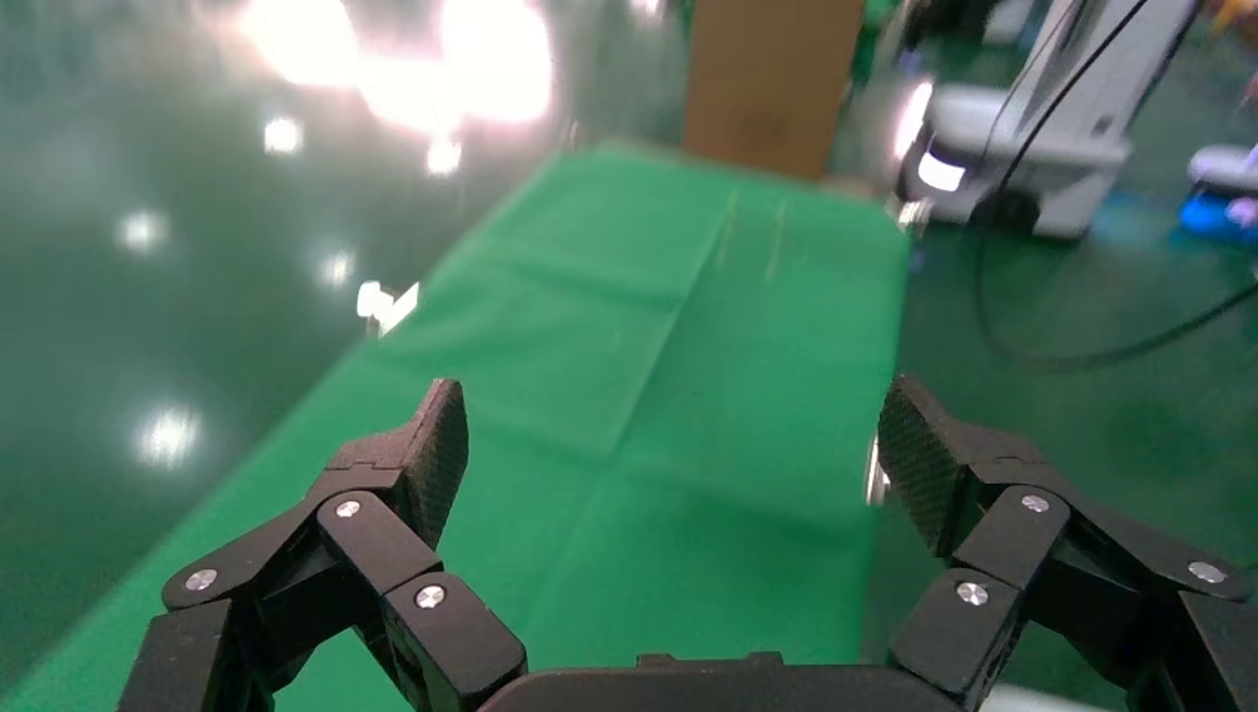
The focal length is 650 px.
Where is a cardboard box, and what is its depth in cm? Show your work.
Pixel: (770, 45)
Edge pixels: (691, 61), (844, 92)
Span in the image = sqrt((844 - 691)^2 + (92 - 61)^2) = 156 px
True span: about 41.7 cm
Depth = focal length * true span / span in the image = 650 * 41.7 / 156 = 173.8 cm
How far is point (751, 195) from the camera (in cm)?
106.9
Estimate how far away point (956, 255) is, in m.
2.266
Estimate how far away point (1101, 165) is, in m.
2.121
